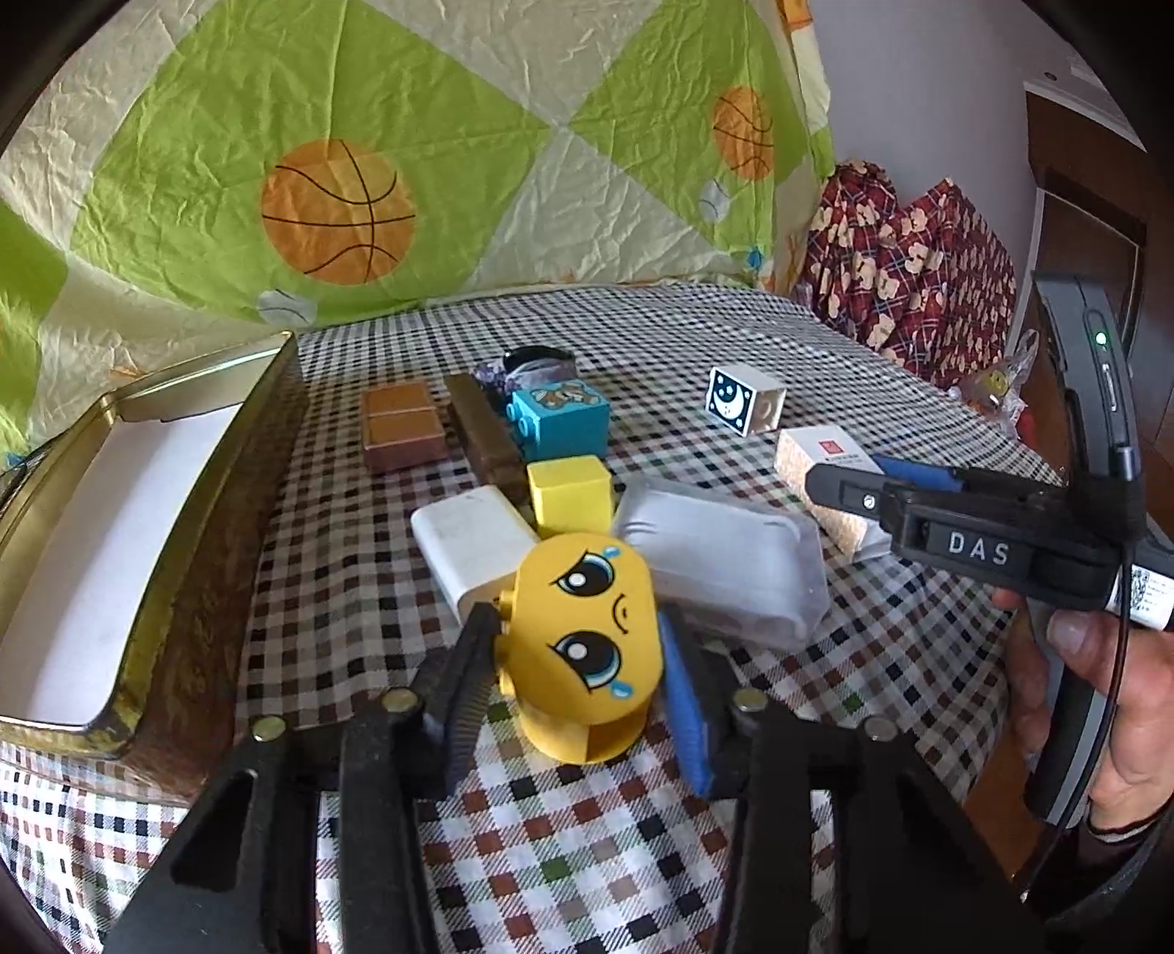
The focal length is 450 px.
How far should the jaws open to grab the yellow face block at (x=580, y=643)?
4.0 centimeters.
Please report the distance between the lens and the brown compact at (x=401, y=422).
21.7 centimeters.
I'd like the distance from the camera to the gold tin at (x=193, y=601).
9.9 centimeters.
